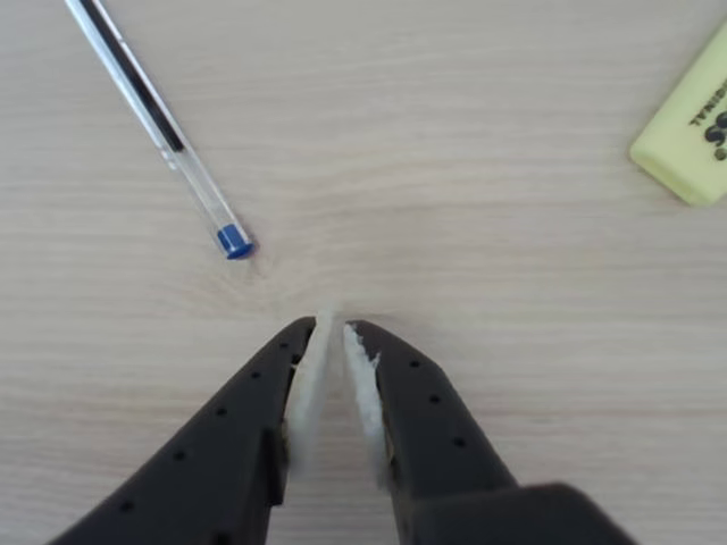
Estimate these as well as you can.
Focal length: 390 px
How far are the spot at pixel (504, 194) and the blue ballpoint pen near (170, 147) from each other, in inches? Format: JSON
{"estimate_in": 4.3}
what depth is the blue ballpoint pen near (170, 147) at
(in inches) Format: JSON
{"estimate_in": 5.2}
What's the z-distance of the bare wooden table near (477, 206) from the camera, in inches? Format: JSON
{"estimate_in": 4.8}
